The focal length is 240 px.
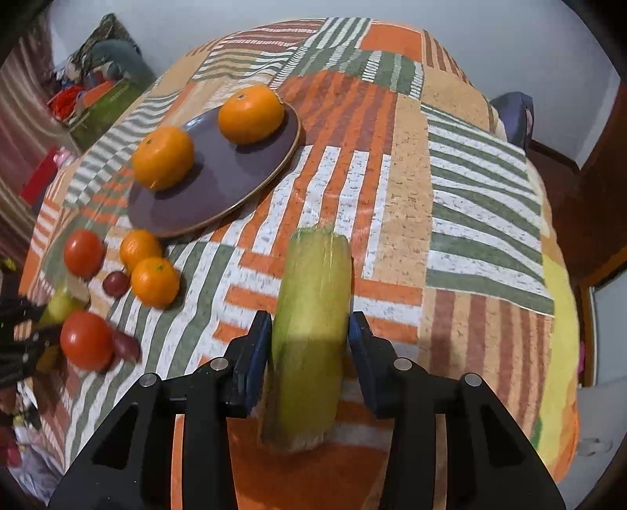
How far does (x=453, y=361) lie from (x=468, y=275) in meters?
0.06

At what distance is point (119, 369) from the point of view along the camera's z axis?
0.12 m

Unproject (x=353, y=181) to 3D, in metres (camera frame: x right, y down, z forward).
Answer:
(0.034, -0.057, 0.167)

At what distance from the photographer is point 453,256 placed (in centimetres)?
13.5

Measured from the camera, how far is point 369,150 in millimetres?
182

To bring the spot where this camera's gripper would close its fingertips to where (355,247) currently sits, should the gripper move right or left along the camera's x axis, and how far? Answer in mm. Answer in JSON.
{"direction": "right", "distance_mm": 29}

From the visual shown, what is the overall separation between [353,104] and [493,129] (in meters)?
0.23

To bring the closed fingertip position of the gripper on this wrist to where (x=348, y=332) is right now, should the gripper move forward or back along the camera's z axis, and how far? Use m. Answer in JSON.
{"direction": "back", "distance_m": 0.031}

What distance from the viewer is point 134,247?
0.14 meters

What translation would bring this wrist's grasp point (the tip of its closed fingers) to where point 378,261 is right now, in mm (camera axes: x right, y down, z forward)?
(43, -35, 15)

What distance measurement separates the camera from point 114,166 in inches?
10.48

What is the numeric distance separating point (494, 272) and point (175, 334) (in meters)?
0.21

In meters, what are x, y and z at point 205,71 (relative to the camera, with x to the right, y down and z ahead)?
(-0.190, -0.354, 0.323)

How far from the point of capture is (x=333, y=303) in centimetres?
9.7

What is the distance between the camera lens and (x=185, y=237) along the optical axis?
173 millimetres

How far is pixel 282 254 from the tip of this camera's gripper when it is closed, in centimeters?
4.8

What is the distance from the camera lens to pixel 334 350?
9.0 cm

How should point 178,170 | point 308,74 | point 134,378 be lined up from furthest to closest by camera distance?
point 308,74
point 178,170
point 134,378

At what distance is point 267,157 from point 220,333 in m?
0.14

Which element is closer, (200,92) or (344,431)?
(344,431)

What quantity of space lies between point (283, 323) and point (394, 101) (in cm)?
30.9

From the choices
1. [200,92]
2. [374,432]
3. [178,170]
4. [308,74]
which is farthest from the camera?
[200,92]

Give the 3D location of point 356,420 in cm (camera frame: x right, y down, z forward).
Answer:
(2.4, 7.7, 9.7)

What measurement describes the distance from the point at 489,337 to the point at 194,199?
24.4cm

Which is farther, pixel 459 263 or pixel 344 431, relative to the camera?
pixel 459 263

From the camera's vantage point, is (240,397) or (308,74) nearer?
(240,397)

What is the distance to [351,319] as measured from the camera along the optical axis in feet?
0.33
